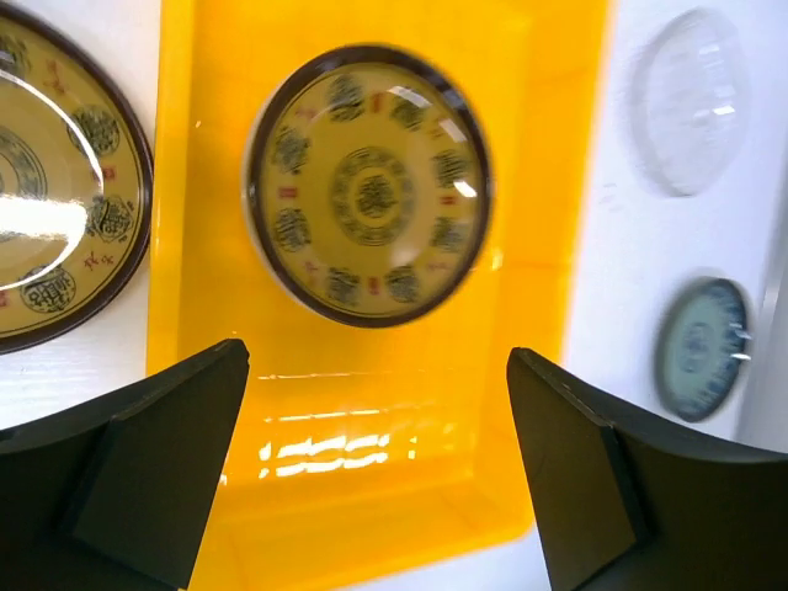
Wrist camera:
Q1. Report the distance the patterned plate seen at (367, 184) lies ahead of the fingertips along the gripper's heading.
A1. 0.142 metres

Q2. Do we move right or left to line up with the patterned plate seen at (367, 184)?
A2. left

